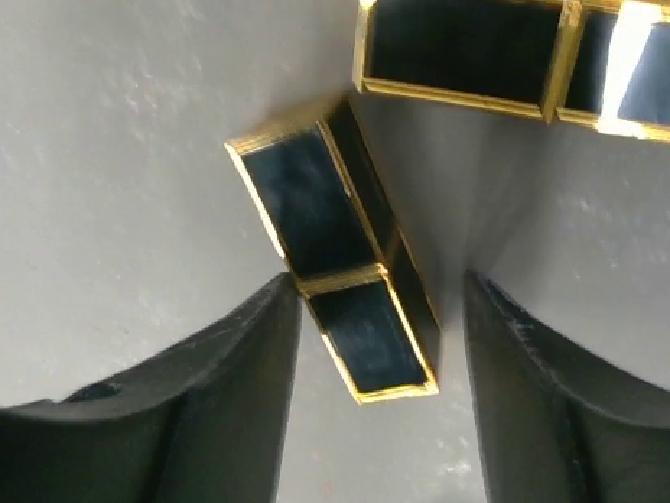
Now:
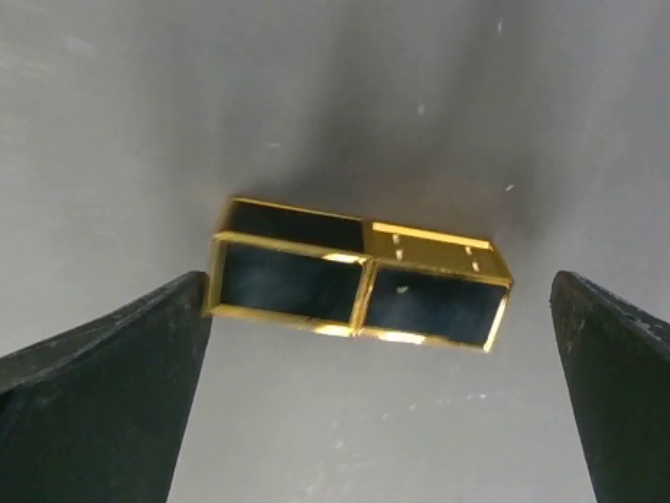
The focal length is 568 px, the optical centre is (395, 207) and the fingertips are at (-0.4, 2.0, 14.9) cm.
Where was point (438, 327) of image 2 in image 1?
out of view
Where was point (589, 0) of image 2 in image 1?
out of view
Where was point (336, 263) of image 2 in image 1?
[528, 7]
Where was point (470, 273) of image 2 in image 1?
out of view
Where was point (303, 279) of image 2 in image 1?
[481, 36]
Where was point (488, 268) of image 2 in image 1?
out of view
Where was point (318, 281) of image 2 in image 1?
[501, 37]
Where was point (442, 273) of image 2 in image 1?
out of view
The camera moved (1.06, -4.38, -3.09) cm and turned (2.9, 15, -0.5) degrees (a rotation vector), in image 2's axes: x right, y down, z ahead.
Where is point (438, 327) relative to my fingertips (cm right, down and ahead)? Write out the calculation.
Same point in image 1: out of view, so can't triangulate
Depth by eye ≈ 14.6 cm
Right of the camera = (x − centre x) × depth / focal length = (438 − 395) × 14.6 / 568 = 1.1 cm
Down from the camera = (y − centre y) × depth / focal length = (327 − 207) × 14.6 / 568 = 3.1 cm
Offset = (right, down, depth) − fingertips = (1.1, 3.1, 14.6) − (-0.4, 2.0, 14.9) = (1.5, 1.1, -0.3) cm
Would closing now pinch that exact spot? yes
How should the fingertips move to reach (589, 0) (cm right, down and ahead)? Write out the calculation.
Same point in image 1: out of view, so can't triangulate
Depth by eye ≈ 13.8 cm
Right of the camera = (x − centre x) × depth / focal length = (589 − 395) × 13.8 / 568 = 4.7 cm
Down from the camera = (y − centre y) × depth / focal length = (0 − 207) × 13.8 / 568 = -5.0 cm
Offset = (right, down, depth) − fingertips = (4.7, -5.0, 13.8) − (-0.4, 2.0, 14.9) = (5.1, -7.0, -1.1) cm
Would closing now pinch that exact spot? no
